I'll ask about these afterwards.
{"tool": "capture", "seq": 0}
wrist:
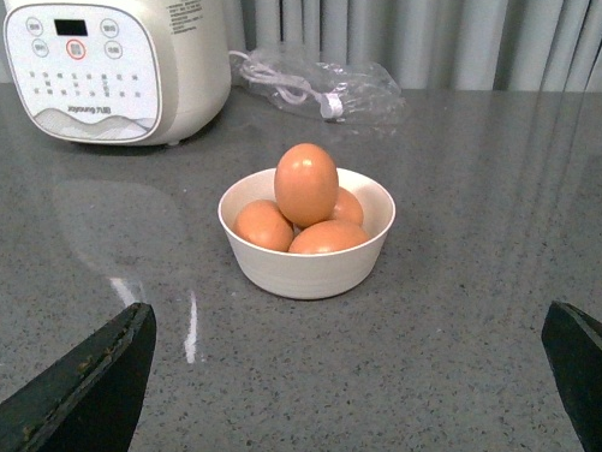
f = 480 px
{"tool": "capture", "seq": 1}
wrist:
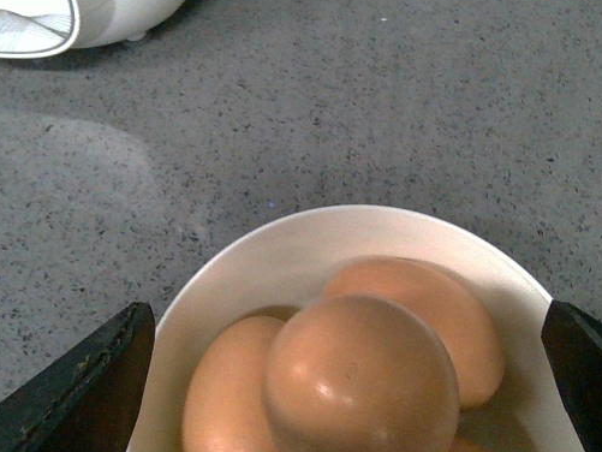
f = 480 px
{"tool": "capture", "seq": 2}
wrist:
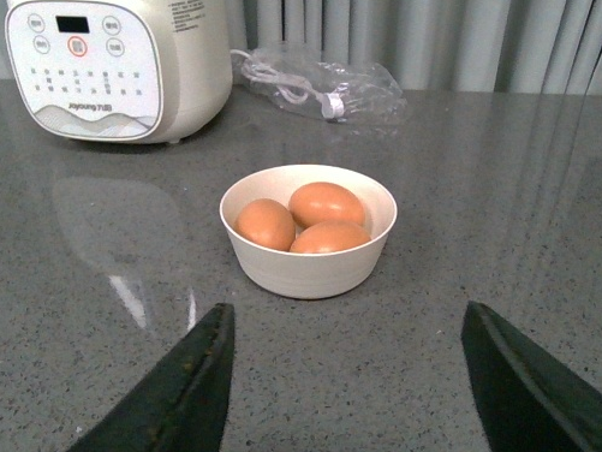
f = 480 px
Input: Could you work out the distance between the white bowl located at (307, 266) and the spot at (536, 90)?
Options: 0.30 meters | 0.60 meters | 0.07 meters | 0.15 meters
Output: 0.60 meters
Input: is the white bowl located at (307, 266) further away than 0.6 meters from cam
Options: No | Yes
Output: No
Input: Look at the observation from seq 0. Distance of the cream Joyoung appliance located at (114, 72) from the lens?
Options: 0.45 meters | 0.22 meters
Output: 0.45 meters
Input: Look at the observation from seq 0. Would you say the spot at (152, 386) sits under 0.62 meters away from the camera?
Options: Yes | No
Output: Yes
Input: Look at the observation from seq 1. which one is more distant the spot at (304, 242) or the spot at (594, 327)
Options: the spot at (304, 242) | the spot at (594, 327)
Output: the spot at (304, 242)
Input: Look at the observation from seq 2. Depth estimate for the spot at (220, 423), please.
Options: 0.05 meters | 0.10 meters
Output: 0.10 meters
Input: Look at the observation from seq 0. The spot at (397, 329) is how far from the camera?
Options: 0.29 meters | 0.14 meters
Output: 0.29 meters
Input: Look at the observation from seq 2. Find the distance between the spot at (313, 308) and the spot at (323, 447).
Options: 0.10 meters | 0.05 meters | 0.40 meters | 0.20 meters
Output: 0.10 meters
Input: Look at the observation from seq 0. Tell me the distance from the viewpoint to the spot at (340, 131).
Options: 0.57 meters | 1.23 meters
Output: 0.57 meters
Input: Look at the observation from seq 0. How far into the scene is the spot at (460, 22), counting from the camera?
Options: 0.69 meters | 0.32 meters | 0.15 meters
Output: 0.69 meters
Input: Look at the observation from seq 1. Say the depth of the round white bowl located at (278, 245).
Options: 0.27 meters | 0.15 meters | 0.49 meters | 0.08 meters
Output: 0.15 meters
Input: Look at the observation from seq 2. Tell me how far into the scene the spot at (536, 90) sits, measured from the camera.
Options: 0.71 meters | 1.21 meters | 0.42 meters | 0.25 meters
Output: 0.71 meters
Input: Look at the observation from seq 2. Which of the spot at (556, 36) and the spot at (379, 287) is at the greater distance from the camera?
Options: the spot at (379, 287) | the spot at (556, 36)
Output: the spot at (556, 36)
